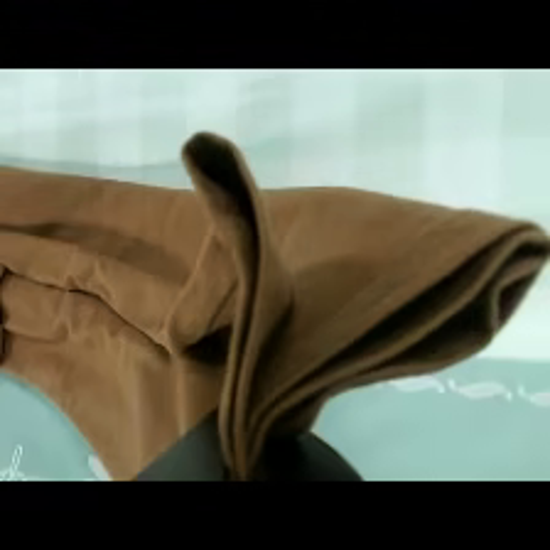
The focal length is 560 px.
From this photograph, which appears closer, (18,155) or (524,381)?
(524,381)

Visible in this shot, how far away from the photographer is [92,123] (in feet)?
1.393

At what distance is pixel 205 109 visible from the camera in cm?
37.8

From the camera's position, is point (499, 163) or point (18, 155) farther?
point (18, 155)

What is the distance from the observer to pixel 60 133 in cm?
44.0

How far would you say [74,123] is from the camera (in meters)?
0.433

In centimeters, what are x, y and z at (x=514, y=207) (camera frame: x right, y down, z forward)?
(14.4, -5.1, 29.5)

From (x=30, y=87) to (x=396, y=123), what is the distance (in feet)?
0.965

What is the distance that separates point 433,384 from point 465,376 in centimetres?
1.8

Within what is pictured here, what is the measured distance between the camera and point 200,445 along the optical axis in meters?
0.149

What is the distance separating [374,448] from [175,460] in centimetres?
22.8

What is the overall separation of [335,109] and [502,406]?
194 millimetres

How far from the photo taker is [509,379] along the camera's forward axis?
11.88 inches

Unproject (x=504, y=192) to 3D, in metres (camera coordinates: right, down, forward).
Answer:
(0.140, -0.059, 0.297)

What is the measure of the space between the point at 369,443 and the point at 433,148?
0.175 meters

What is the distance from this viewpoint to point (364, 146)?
1.083ft

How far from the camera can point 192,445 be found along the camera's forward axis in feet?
0.489

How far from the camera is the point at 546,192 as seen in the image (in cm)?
28.8

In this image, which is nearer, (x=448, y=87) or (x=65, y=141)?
(x=448, y=87)

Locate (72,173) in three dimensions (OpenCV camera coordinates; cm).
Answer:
(-13.0, -10.3, 43.9)

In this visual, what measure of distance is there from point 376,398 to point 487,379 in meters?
0.063
